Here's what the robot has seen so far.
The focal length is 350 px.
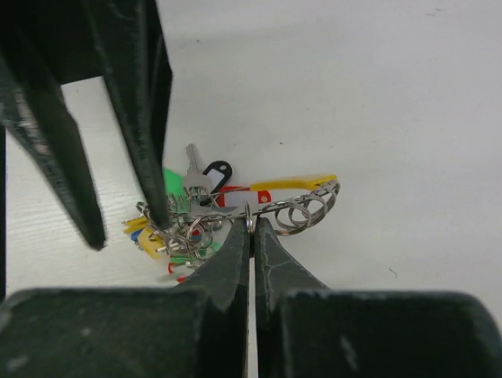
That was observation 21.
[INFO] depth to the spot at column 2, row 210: 28 centimeters
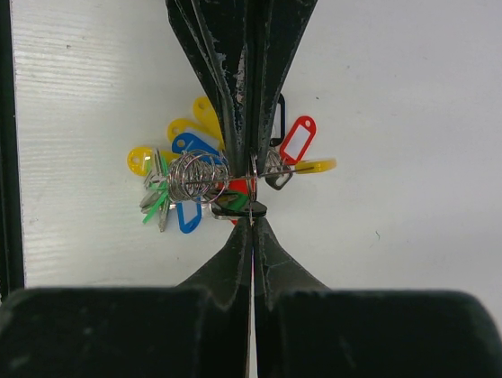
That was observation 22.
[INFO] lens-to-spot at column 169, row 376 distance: 3 centimeters
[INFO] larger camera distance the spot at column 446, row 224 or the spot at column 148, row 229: the spot at column 446, row 224
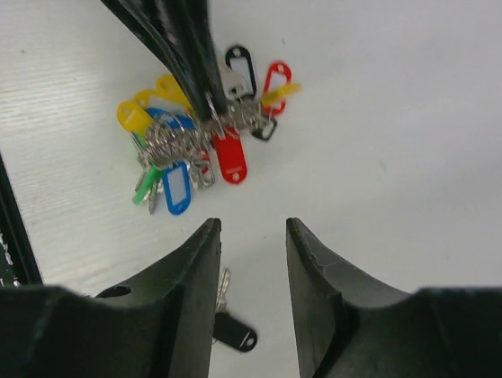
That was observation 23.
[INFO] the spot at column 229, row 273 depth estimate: 30 centimeters
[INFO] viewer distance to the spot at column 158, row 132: 25 centimeters
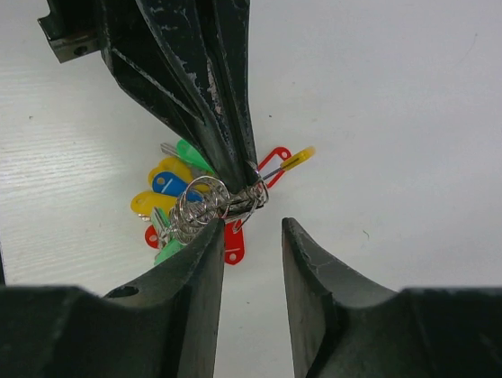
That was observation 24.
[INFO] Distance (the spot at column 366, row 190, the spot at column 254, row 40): 19 centimeters
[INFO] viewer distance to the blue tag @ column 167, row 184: 28 centimeters
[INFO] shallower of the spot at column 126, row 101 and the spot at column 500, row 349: the spot at column 500, row 349
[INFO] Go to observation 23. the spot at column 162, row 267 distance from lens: 9 centimeters
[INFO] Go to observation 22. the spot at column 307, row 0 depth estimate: 10 centimeters
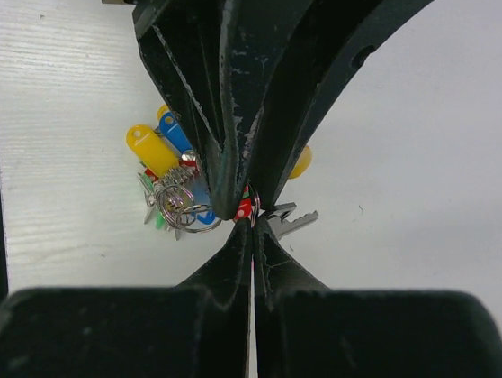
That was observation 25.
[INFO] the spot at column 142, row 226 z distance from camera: 28 centimeters
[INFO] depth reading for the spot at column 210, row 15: 11 centimeters
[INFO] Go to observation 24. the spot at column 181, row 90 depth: 14 centimeters
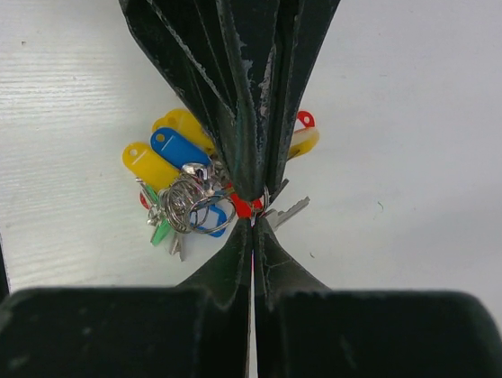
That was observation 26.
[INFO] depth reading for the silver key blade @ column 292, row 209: 30 centimeters
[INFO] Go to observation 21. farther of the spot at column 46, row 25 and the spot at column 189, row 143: the spot at column 189, row 143
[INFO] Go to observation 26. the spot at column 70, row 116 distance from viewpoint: 25 centimeters
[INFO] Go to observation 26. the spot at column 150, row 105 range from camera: 26 centimeters
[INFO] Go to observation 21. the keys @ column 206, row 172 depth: 31 centimeters
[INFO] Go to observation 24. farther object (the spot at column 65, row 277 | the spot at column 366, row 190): the spot at column 366, row 190
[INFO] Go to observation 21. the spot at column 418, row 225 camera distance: 32 centimeters
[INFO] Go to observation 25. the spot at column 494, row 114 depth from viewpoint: 40 centimeters
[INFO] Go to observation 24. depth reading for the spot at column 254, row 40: 35 centimeters
